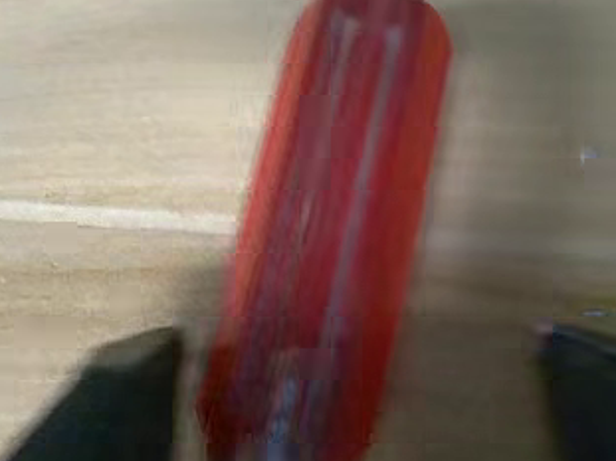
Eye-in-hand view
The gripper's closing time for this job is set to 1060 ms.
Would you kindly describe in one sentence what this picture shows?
A long red object with a rounded end lies on a pale, wood-like surface crossed by a light line, with dark blurred shapes at the lower corners.
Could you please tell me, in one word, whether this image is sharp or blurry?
Blurry
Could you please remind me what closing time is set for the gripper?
1060 ms
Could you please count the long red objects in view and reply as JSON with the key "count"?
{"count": 1}
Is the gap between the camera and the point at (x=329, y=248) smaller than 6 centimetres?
no
